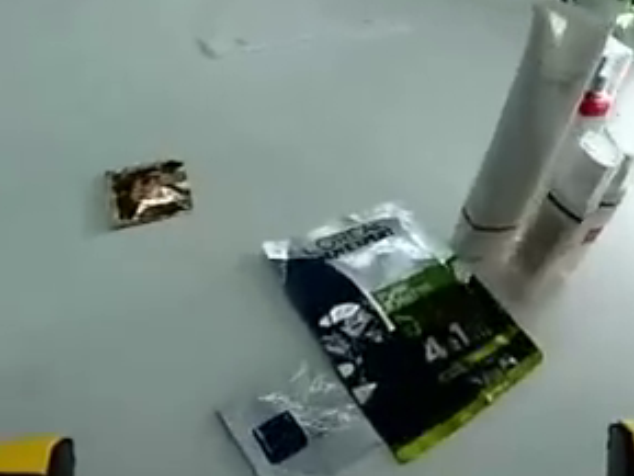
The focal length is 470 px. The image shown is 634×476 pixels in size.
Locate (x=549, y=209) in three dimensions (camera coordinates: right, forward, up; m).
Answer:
(0.135, 0.245, 0.016)

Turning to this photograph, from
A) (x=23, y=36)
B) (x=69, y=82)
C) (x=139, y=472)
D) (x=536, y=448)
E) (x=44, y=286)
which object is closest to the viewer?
(x=139, y=472)

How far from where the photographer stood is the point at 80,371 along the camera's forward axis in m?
0.226

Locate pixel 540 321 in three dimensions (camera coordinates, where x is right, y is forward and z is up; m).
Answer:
(0.150, 0.282, -0.057)

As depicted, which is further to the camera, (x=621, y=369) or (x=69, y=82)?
(x=69, y=82)

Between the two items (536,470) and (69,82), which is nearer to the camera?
(536,470)

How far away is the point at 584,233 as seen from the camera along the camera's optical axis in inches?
10.18

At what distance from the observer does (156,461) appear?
0.660 feet

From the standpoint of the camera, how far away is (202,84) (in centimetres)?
43.0

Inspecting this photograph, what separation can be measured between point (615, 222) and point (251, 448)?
1.191ft

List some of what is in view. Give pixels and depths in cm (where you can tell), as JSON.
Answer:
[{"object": "small clear sachet", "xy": [292, 431]}, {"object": "small bottles", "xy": [589, 174], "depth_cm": 22.1}, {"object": "tube", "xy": [534, 123], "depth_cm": 22.7}, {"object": "dark green sachet pack", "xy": [400, 332], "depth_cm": 26.3}, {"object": "gold packet", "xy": [148, 194], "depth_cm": 31.7}]

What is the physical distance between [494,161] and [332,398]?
0.540 ft

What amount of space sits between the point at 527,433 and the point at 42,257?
1.054 ft

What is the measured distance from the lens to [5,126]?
1.179 ft

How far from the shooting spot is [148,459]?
0.201 metres

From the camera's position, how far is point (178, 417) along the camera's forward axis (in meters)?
0.219

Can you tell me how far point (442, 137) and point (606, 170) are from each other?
20.9 centimetres

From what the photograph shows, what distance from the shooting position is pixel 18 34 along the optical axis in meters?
0.495
